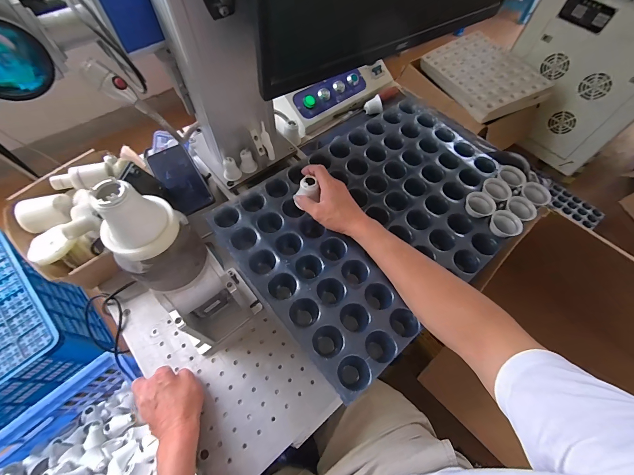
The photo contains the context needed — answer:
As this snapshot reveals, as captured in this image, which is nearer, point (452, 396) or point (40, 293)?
point (452, 396)

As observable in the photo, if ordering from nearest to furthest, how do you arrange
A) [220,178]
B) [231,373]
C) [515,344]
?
[515,344], [231,373], [220,178]

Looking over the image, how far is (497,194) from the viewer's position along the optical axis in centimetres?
57.6

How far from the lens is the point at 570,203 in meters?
1.60

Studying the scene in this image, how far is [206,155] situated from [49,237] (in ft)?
0.98

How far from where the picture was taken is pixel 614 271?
721mm

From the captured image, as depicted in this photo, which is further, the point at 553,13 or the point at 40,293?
the point at 553,13

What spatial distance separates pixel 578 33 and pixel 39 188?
210.5 cm

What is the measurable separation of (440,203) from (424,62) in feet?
4.91

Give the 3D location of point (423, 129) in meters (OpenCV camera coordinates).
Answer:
(0.236, -0.239, 0.642)

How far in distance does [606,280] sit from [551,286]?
0.13 meters

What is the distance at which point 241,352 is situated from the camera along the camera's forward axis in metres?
0.47

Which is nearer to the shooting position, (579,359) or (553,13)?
(579,359)

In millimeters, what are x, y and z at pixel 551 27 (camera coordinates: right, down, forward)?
(1160, -1041, 1433)

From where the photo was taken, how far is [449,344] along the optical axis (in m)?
0.41

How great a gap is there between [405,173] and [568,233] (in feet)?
1.68

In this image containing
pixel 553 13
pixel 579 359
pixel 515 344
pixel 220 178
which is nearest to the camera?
pixel 515 344

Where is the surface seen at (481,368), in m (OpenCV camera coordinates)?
(0.215, 0.170, 0.377)

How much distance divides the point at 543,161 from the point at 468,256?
185.0cm

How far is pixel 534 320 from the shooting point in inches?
37.70

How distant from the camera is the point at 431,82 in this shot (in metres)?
1.62

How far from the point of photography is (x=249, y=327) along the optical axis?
0.48 m

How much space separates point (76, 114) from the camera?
1.35m
